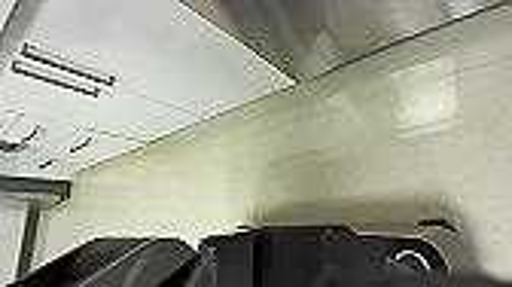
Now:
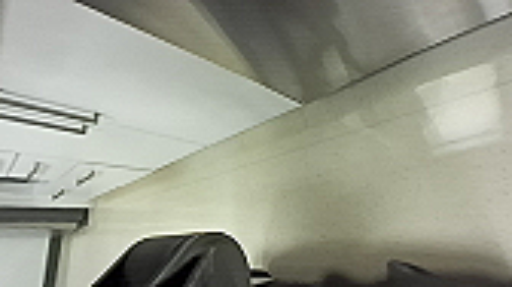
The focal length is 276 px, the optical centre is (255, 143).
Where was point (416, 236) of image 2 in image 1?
[384, 193]
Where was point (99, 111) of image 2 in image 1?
[114, 74]
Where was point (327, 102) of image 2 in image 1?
[317, 83]
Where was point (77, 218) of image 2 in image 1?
[60, 190]
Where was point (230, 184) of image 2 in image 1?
[223, 155]
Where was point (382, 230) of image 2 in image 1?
[357, 189]
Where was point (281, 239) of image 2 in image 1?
[271, 201]
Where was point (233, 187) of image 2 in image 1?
[226, 158]
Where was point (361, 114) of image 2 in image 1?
[345, 94]
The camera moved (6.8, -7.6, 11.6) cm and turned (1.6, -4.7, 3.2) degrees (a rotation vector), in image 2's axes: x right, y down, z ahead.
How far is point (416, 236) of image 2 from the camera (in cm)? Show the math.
Match in image 1: (384, 193)
Lens distortion: small
With the camera's turn undone = (384, 193) rotated by (-1.6, 4.7, -3.2) degrees = (417, 195)
Shift in y = 195 − 236 = -41 px
Pixels from centre = 195 − 143 = 52 px
Depth = (focal length × move down − pixels from centre × move ahead) / shift = (276 × (-7.6) − 52 × 11.6) / (-41) = (-2097.6 − 603.2) / (-41) = -2700.8 / (-41) = 65.9 cm
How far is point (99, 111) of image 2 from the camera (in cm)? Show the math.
Match in image 1: (114, 74)
Lens distortion: small
With the camera's turn undone = (114, 74) rotated by (-1.6, 4.7, -3.2) degrees = (139, 92)
Shift in x = 139 − 99 = 40 px
Pixels from centre = 139 − 255 = -116 px
Depth = (focal length × move right − pixels from centre × move ahead) / shift = (276 × 6.8 − (-116) × 11.6) / 40 = (1876.8 − (-1345.6)) / 40 = 3222.4 / 40 = 80.6 cm
